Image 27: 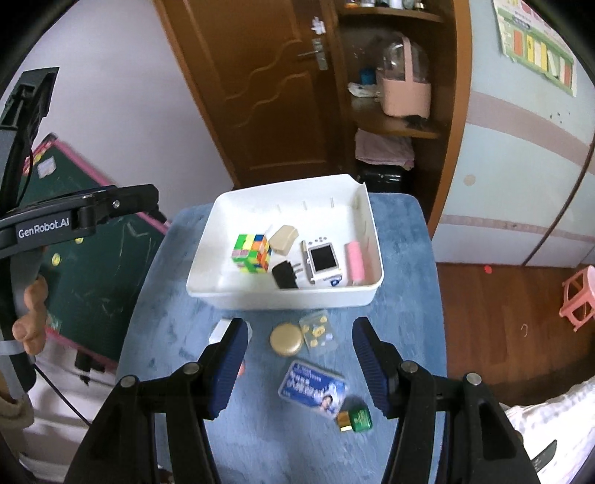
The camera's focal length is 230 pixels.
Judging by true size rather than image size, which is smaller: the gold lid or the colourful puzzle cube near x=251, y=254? The gold lid.
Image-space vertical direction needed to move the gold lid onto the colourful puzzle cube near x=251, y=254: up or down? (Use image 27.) Up.
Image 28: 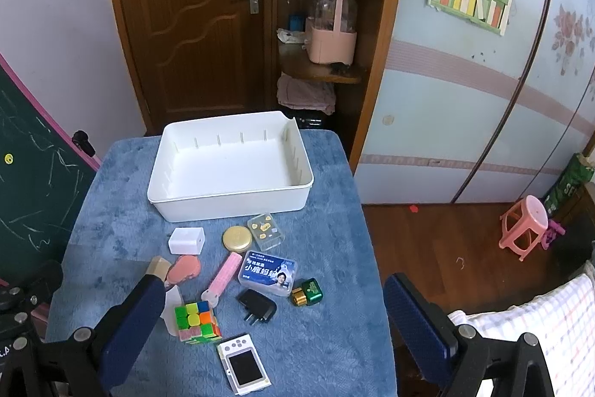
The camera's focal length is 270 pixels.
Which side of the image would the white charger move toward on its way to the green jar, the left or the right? Right.
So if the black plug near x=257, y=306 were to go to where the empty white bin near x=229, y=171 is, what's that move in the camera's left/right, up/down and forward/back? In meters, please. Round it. Left: 0.08 m / up: 0.23 m / forward: 0.21 m.
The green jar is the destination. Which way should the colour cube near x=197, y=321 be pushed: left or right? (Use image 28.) Right.
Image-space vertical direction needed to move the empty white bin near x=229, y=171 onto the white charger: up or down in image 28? Down.
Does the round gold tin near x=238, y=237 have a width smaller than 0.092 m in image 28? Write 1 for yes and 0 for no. 1
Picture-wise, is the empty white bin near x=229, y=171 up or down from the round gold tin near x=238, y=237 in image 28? Up.
